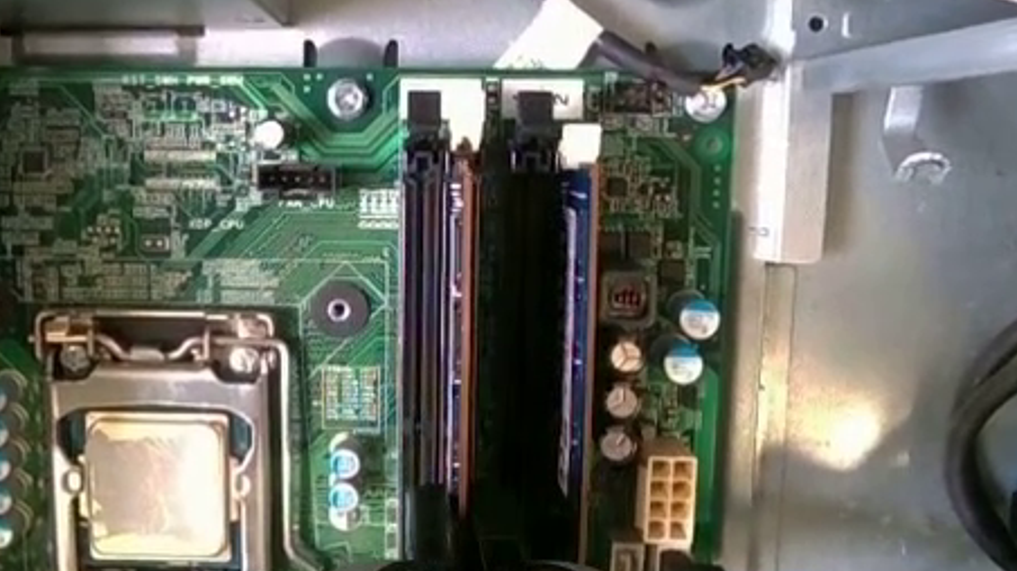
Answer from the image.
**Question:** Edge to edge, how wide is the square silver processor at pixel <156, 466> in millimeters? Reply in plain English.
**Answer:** The square silver processor at pixel <156, 466> has a width of 31 millimetres.

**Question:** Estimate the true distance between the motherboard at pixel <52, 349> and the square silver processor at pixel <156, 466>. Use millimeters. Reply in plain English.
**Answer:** Between the motherboard at pixel <52, 349> and the square silver processor at pixel <156, 466>, the distance is 33 millimetres.

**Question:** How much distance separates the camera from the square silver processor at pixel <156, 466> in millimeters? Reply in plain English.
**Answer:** The photo places the square silver processor at pixel <156, 466> at a depth of 186 millimetres.

